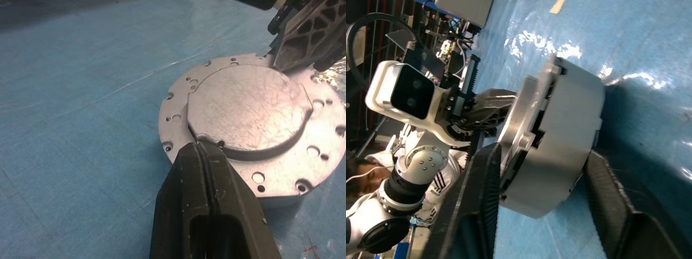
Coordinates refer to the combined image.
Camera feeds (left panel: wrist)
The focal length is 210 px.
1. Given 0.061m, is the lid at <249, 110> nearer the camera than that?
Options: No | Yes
No
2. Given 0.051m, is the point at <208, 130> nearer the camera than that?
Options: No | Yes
No
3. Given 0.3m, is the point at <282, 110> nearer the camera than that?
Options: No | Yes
Yes
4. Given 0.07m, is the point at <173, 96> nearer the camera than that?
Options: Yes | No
No
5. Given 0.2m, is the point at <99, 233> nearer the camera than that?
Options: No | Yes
Yes
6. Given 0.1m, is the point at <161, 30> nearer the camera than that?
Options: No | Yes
No
